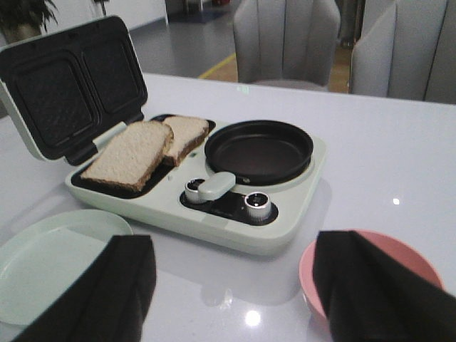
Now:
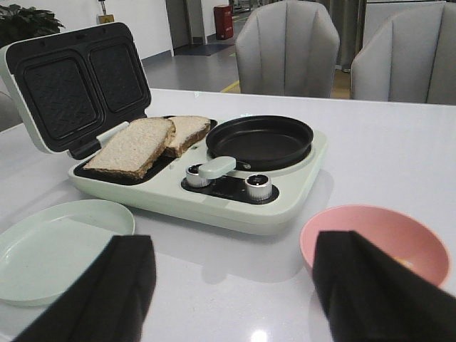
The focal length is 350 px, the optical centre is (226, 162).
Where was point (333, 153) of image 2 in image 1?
[332, 158]
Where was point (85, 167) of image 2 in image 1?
[82, 175]
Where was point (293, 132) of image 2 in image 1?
[293, 140]
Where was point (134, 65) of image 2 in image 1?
[129, 61]
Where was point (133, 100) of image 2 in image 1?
[129, 98]
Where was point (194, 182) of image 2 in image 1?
[193, 197]
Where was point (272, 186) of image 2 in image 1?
[271, 204]
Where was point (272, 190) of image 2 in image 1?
[271, 209]
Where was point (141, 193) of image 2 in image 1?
[140, 208]
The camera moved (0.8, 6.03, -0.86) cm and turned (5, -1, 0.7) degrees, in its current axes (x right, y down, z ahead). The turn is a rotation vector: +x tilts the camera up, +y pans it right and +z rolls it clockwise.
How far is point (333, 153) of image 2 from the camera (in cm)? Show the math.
Same point in image 1: (332, 158)
Lens distortion: small
Without the rotation = (332, 158) rotated by (-5, 1, -0.7) degrees = (339, 187)
Disparity in y = 187 - 153 = 34 px
Pixels from centre = 187 - 162 = 25 px
Depth = (focal length * move down - pixels from centre * move ahead) / disparity = (350 * 6.03 - 25 * (-0.86)) / 34 = (2110.5 - (-21.5)) / 34 = 2132 / 34 = 62.7 cm
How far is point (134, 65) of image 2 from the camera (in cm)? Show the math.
Same point in image 1: (129, 61)
Lens distortion: small
Without the rotation = (129, 61) rotated by (-5, 1, -0.7) degrees = (136, 95)
Disparity in y = 95 - 65 = 30 px
Pixels from centre = 95 - 162 = -67 px
Depth = (focal length * move down - pixels from centre * move ahead) / disparity = (350 * 6.03 - (-67) * (-0.86)) / 30 = (2110.5 - 57.62) / 30 = 2052.88 / 30 = 68.4 cm
